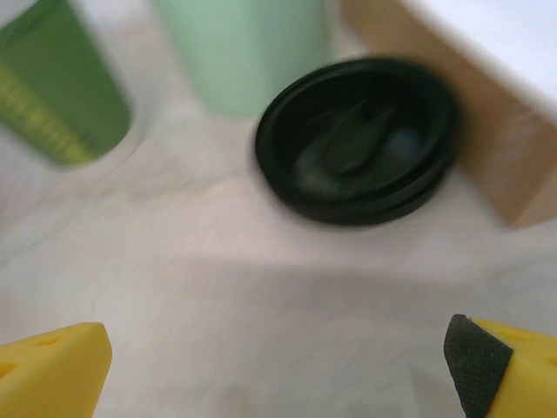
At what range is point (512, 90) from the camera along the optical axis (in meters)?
0.114

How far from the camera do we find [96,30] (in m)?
0.338

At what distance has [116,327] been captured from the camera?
0.159 m

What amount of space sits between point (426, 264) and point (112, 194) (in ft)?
0.582

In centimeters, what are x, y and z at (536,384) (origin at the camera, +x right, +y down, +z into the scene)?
(4.9, 3.2, 6.3)

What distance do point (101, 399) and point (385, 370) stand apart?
0.117m

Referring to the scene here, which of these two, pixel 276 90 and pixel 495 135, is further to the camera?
pixel 276 90

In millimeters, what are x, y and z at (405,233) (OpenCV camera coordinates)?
(59, 11, 153)

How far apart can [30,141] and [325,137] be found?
0.159 metres

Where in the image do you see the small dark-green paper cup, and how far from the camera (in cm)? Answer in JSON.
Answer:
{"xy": [61, 87], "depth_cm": 16.8}

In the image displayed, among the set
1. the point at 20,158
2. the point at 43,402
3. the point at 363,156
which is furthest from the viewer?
the point at 20,158

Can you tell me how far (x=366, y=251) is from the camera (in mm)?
153

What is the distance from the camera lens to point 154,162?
0.703 ft

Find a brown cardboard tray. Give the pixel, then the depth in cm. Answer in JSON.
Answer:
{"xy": [470, 148], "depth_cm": 14.2}

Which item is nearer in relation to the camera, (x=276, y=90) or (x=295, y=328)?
(x=295, y=328)

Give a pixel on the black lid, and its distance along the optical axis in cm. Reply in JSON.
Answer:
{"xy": [357, 139], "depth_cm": 16.4}

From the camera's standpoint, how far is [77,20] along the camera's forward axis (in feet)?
0.548

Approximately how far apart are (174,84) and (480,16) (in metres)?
0.197

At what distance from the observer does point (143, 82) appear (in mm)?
267

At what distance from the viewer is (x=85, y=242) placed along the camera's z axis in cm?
19.1
